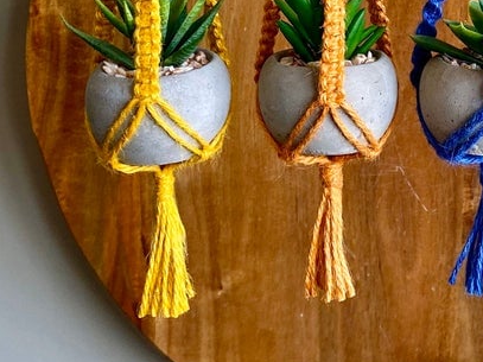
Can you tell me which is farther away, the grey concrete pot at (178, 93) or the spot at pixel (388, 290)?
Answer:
spot at pixel (388, 290)
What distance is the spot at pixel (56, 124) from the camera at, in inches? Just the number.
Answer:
30.1
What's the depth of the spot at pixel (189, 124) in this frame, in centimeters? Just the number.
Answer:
61.0
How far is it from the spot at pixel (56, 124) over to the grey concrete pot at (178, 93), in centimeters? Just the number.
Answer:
18.8
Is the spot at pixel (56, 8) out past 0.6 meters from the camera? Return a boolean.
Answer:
True
